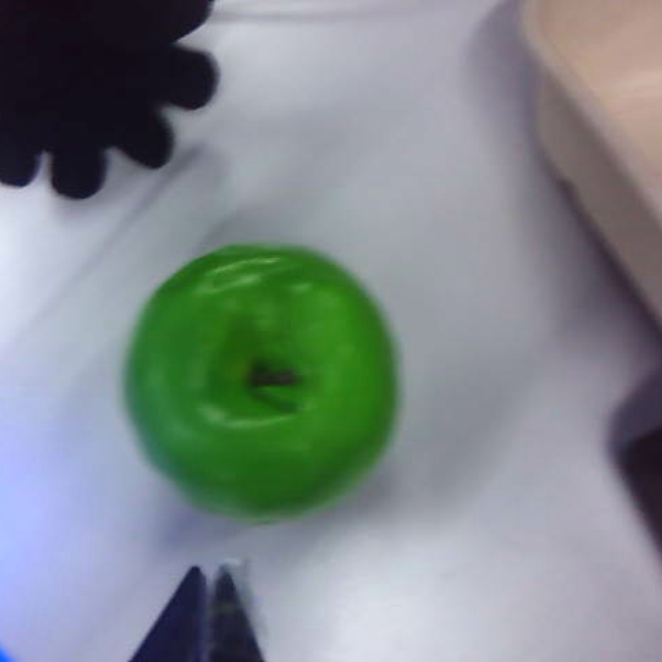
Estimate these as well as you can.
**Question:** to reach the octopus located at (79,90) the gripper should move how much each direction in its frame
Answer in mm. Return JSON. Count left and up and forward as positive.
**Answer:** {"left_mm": 58, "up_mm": 39, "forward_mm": 161}

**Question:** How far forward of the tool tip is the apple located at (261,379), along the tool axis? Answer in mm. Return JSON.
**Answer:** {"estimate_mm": 72}

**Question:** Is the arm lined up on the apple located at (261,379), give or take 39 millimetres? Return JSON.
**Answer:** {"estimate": true}

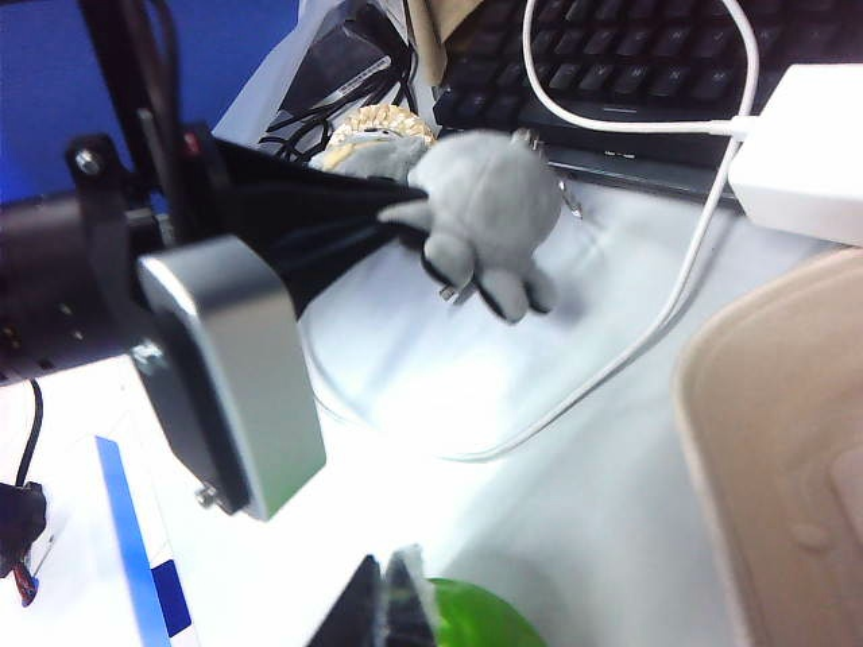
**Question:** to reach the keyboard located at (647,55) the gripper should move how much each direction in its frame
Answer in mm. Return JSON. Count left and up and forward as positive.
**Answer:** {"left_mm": -95, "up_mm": 40, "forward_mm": 228}

